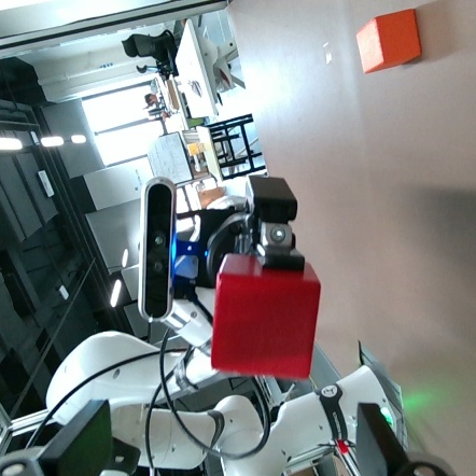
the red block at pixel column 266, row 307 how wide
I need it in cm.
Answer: 6.3 cm
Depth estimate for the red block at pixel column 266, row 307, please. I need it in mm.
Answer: 257 mm
